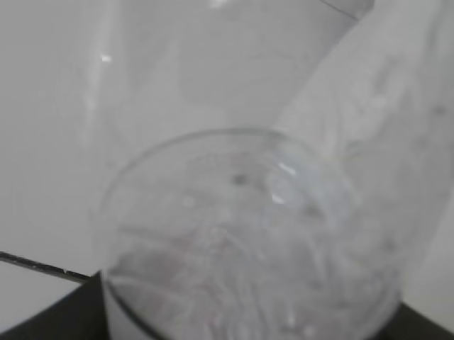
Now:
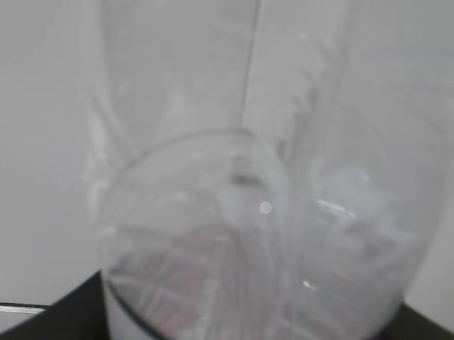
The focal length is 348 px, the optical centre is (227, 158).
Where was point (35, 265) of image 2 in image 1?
out of view
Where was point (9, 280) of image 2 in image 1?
out of view
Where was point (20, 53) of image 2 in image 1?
out of view
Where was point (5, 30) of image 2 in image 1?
out of view
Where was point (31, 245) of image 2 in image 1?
out of view
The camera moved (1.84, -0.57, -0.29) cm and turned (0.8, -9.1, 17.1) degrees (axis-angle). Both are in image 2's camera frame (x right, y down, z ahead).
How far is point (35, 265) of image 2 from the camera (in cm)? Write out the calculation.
In image 1: out of view, so can't triangulate
Depth ≈ 25.0 cm
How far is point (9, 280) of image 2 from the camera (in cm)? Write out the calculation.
In image 1: out of view, so can't triangulate
Depth ≈ 25.1 cm
